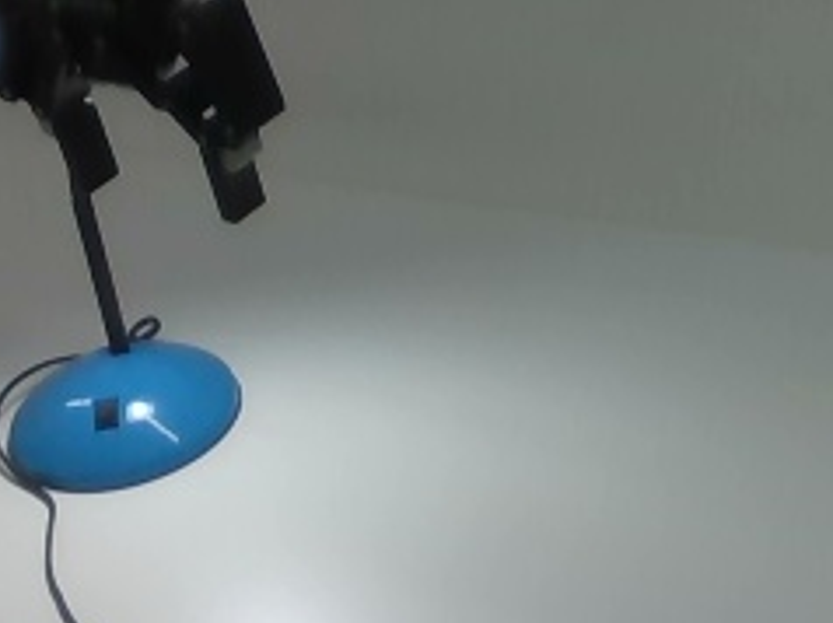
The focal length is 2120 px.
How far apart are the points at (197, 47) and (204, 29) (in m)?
0.008
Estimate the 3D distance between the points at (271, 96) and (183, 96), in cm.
3.6
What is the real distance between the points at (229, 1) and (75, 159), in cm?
13.8
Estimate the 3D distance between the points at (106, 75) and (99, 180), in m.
0.078
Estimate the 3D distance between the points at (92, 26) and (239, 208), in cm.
9.6
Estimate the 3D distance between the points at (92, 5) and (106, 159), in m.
0.105
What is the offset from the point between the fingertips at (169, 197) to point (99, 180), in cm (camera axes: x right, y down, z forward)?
-3.6, -0.9, 2.2
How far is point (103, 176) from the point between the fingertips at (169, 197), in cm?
4.3
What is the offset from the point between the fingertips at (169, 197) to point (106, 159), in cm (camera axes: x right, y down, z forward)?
-3.3, -1.9, 2.4
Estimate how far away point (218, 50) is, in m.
0.849
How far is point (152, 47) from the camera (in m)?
0.868
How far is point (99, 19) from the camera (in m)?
0.875
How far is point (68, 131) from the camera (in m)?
0.940
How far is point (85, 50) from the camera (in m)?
0.892
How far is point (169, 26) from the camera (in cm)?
86.2
